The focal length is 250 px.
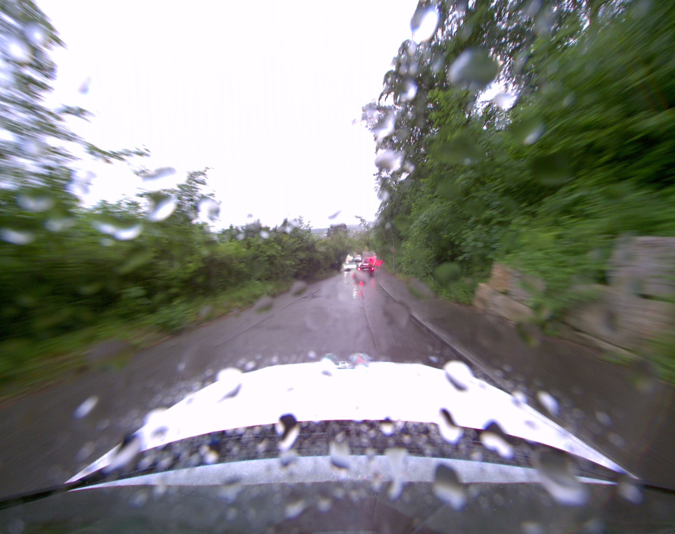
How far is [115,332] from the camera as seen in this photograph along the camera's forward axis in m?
4.60

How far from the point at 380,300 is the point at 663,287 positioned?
7.76 meters

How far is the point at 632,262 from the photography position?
313cm

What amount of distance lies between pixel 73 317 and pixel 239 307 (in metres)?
4.10

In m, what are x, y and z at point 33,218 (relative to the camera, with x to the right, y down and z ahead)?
(-4.50, -0.71, 3.84)

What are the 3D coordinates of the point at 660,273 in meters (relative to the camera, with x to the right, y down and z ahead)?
(3.64, 0.07, 2.79)

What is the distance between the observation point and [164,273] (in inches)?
251

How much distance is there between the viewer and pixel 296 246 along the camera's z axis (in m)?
17.7

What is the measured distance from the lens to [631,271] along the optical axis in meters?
3.16

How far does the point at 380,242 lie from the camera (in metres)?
44.4

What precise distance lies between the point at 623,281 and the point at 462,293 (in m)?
4.76

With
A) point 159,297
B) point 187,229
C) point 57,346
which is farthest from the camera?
point 187,229

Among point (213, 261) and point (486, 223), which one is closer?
point (486, 223)

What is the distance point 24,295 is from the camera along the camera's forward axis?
4.08m

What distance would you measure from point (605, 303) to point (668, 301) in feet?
2.54

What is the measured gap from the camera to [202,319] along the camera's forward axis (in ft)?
21.8

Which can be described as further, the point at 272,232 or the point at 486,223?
the point at 272,232

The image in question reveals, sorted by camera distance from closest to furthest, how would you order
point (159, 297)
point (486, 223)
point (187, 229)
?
1. point (159, 297)
2. point (486, 223)
3. point (187, 229)

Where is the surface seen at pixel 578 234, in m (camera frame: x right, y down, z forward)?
(4.20, -0.57, 4.34)

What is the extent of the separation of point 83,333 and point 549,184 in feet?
36.3

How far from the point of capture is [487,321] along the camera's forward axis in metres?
5.25

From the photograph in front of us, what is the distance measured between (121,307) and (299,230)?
14.4 metres

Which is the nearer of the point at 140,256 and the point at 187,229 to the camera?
the point at 140,256
